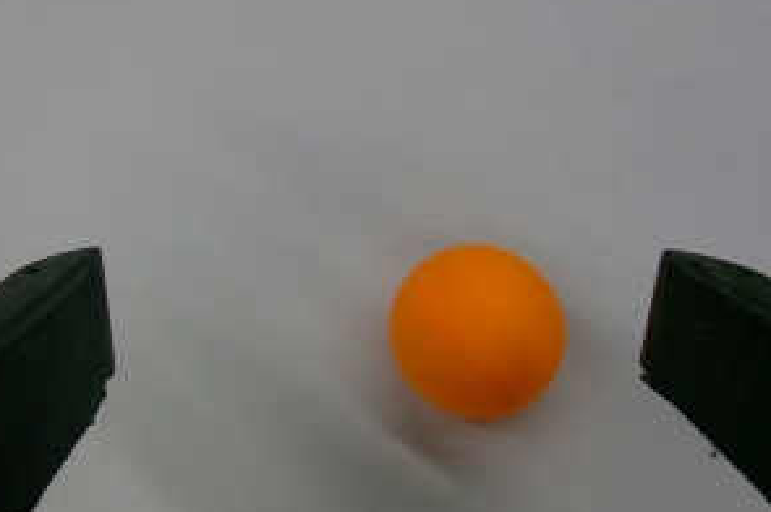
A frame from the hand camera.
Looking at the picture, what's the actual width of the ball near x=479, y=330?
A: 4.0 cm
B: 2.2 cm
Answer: A
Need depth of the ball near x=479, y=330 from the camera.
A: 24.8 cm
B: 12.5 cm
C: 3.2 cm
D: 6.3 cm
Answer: B
